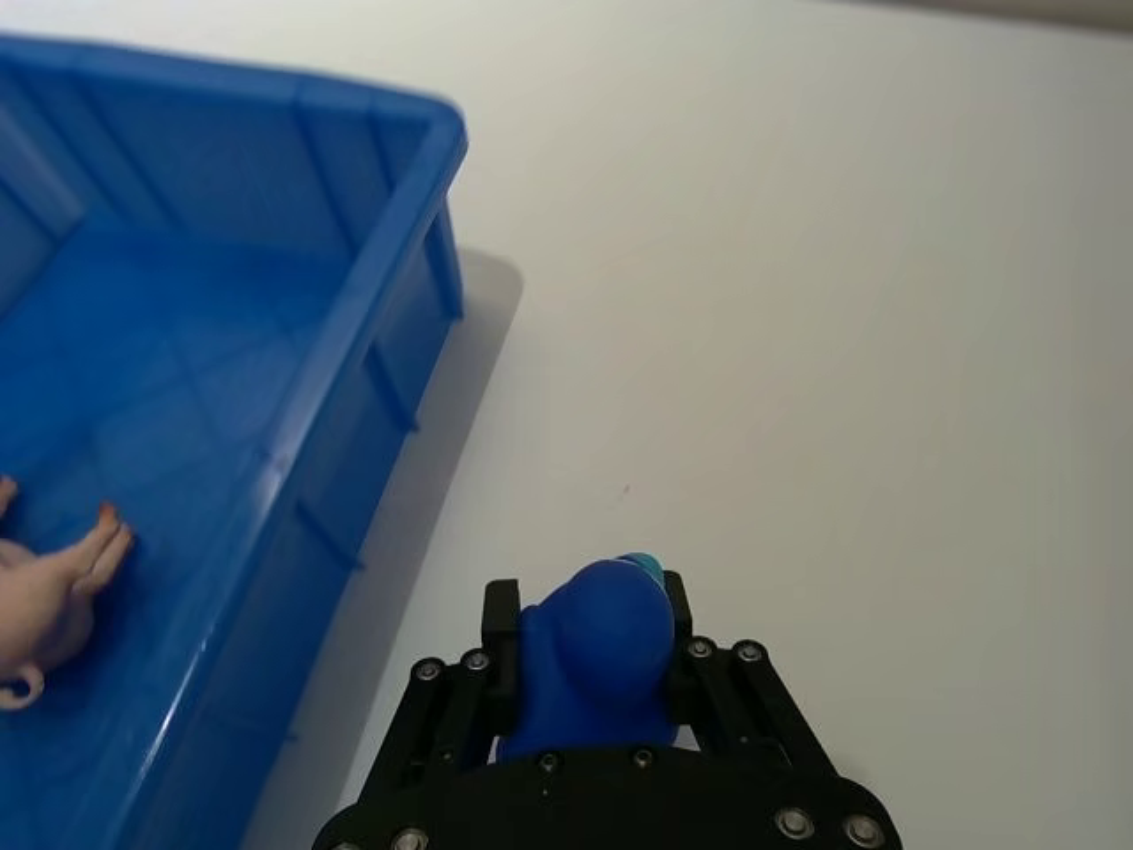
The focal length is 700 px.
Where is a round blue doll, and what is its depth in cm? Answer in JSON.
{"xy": [592, 656], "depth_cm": 14.5}
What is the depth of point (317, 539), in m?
0.177
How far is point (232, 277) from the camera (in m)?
0.256
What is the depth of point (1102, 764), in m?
0.180
